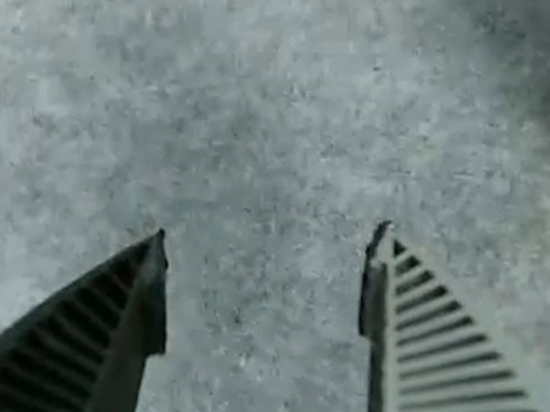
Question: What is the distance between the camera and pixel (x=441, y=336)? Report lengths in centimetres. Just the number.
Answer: 10.4

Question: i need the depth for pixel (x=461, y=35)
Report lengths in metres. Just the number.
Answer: 0.232

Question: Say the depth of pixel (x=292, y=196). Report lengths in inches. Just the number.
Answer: 9.2

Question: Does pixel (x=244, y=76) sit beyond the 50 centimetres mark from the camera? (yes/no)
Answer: no

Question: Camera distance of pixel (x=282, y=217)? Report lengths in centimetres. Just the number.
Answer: 23.2

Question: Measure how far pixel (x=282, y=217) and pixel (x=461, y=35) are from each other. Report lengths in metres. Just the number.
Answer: 0.078

